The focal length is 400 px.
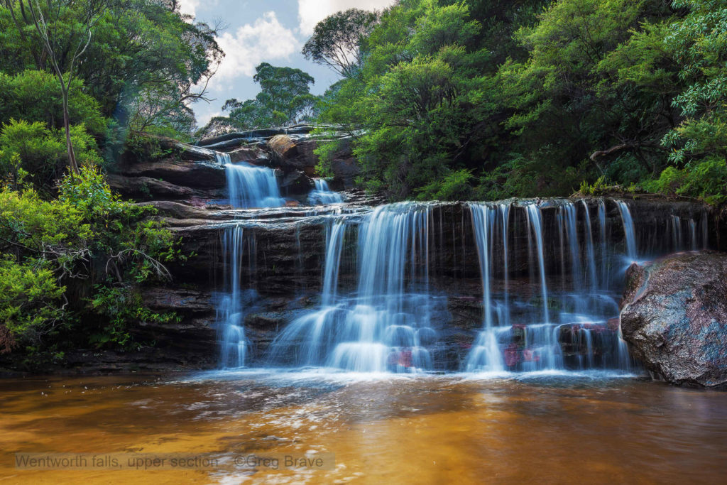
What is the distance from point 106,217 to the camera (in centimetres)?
1071

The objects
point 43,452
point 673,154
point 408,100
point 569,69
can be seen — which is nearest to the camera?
point 43,452

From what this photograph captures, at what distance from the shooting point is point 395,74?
15922mm

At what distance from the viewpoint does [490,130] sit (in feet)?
57.5

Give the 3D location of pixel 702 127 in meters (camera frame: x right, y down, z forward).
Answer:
(7.16, -2.43, 8.40)

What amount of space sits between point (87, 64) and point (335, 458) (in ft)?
70.9

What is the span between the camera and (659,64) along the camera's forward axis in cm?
1183

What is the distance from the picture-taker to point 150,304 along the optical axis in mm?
9641

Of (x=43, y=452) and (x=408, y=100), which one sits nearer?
(x=43, y=452)

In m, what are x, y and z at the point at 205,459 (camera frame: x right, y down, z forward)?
(-1.40, 1.93, 3.53)

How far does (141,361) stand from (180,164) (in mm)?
12481

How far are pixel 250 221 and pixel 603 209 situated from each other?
9.29 metres

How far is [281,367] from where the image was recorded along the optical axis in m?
8.81

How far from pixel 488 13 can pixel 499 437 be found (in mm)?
22439

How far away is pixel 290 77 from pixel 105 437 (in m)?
57.9

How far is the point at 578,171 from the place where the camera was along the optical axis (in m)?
14.3

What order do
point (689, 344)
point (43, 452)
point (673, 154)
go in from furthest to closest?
1. point (673, 154)
2. point (689, 344)
3. point (43, 452)

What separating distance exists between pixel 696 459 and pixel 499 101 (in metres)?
15.1

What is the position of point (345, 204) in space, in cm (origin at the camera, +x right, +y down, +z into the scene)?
(-81, -171, 1775)

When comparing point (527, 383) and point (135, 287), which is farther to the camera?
point (135, 287)

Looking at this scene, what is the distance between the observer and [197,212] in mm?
12531

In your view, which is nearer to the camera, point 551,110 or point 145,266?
point 145,266

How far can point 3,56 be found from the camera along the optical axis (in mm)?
16516
